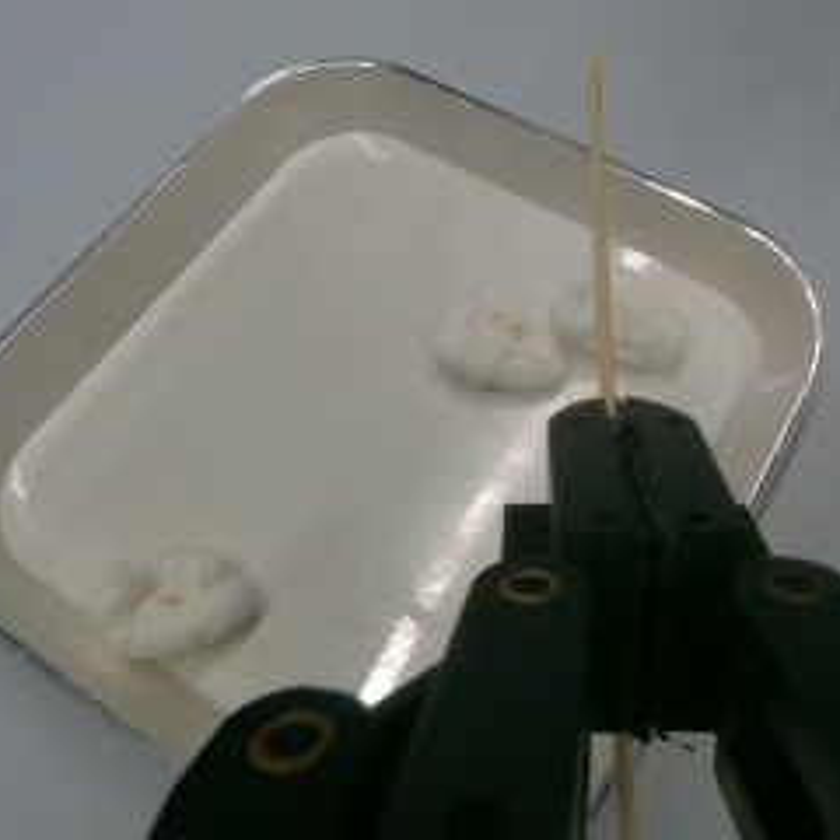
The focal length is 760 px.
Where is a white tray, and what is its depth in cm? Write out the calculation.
Pixel: (211, 404)
Edges: (71, 687), (501, 113)
Size in the image = sqrt((501 - 71)^2 + (687 - 113)^2) = 717 px
Actual size ≈ 15.0 cm
Depth = focal length * actual size / size in the image = 760 * 15.0 / 717 = 15.9 cm
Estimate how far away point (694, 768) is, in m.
0.143
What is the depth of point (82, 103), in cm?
20.9
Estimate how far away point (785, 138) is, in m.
0.205
